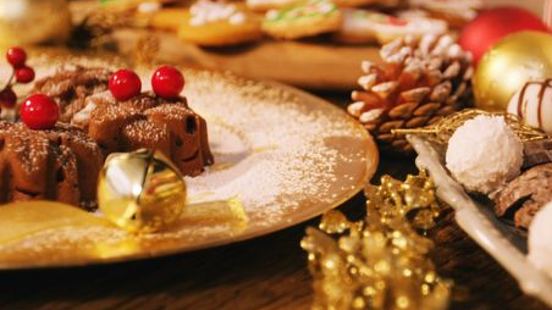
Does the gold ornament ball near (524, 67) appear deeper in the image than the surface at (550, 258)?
yes
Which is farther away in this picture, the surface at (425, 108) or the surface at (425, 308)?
I'd go with the surface at (425, 108).
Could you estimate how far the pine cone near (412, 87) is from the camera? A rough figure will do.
Roughly 23 inches from the viewpoint.
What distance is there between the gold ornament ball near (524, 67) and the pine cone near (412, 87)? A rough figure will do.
Best guess: 2 inches.
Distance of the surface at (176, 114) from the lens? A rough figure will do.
It's 21 inches away.
